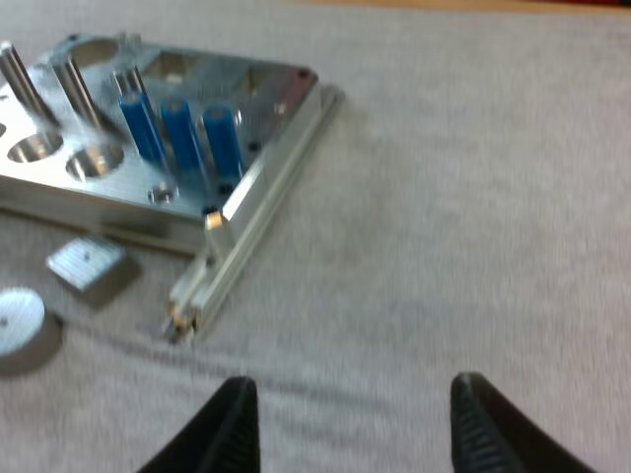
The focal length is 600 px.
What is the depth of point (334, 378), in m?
0.360
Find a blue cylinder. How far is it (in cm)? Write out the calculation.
Pixel: (218, 117)
Endpoints: (215, 107), (230, 177)
Apparent span = √((230 − 215)² + (177 − 107)²) = 72 px
Actual span ≈ 4.9 cm
Distance from the camera = focal length × actual span ÷ apparent span = 600 × 4.9 ÷ 72 = 40.8 cm
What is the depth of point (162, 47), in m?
0.518
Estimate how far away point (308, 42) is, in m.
0.620
